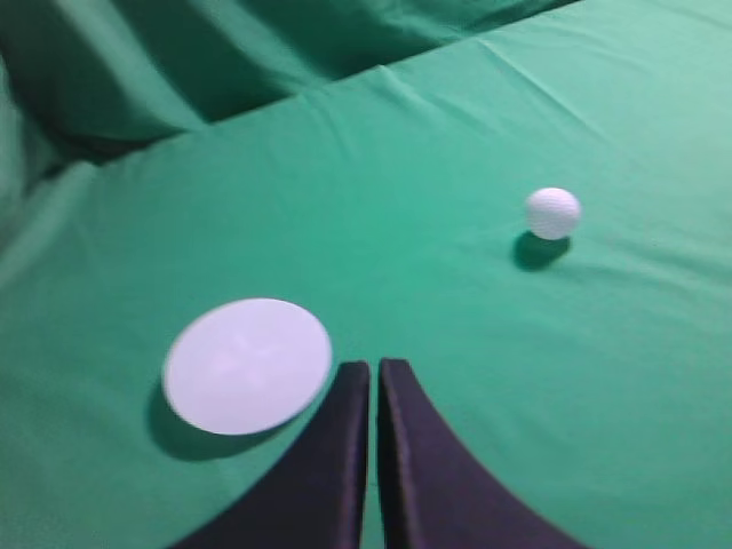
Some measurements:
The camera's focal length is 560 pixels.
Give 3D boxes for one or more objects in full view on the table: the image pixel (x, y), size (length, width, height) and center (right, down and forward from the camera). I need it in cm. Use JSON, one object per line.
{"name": "white ball", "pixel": [551, 213], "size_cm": [3.7, 2.4, 3.8], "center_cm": [14.2, -4.1, 42.8]}

